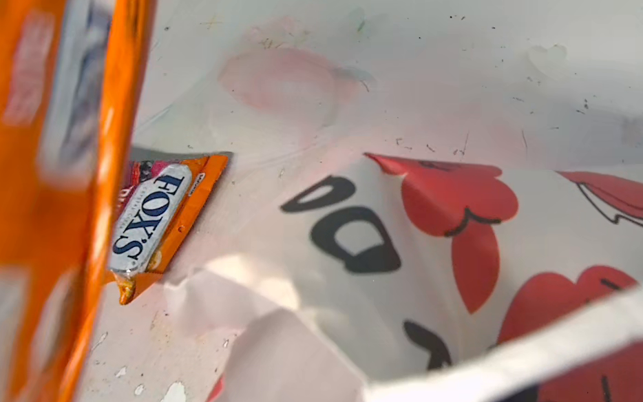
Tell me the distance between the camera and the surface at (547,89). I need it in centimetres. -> approximately 34.8 centimetres
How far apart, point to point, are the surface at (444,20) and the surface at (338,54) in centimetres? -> approximately 10.9 centimetres
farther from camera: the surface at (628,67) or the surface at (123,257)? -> the surface at (123,257)
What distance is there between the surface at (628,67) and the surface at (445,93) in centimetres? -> approximately 15.6 centimetres
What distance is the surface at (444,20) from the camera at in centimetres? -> approximately 42.2 centimetres
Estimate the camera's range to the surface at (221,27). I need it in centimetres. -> approximately 54.9 centimetres
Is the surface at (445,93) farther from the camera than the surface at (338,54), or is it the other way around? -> the surface at (338,54)
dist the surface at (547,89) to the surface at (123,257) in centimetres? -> approximately 35.5 centimetres
